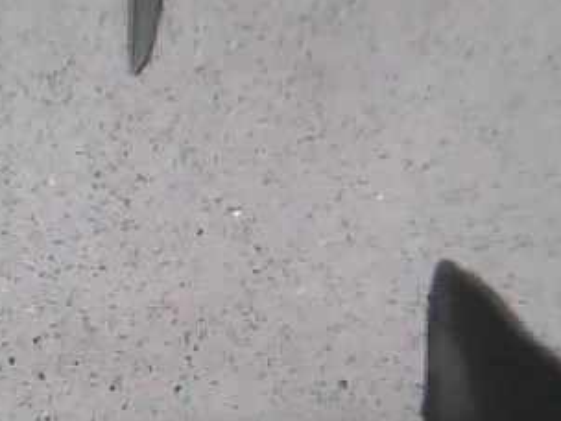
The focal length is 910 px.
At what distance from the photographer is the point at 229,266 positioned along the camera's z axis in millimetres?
310

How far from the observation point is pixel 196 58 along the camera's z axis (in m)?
0.345

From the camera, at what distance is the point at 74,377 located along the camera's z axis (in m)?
0.282

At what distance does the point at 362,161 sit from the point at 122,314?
10.7 cm

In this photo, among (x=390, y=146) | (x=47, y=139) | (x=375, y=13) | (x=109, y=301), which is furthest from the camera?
(x=375, y=13)

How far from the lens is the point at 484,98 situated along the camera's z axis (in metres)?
0.367

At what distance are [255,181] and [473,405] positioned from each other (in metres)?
0.226

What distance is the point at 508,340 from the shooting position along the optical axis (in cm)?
10.3

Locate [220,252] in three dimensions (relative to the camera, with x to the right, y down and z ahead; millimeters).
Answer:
(-20, 14, 311)

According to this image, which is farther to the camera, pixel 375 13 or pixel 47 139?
pixel 375 13

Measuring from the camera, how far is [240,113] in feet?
1.110

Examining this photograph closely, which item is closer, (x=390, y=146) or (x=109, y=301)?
(x=109, y=301)

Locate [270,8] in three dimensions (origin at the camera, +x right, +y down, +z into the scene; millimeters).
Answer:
(-4, -82, 364)

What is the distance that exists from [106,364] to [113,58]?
11.7 cm

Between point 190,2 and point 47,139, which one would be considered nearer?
point 47,139

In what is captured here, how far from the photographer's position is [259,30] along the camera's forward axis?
0.358 meters

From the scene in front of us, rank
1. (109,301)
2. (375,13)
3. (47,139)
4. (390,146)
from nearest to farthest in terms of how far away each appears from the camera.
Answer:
(109,301)
(47,139)
(390,146)
(375,13)

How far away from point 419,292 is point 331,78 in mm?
90

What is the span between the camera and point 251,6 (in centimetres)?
36.3

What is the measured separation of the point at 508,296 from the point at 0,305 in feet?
0.565

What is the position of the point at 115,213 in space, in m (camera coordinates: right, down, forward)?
(-0.056, 0.001, 0.308)

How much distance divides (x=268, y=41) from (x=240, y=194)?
7.0cm

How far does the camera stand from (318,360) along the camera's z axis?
0.993 ft
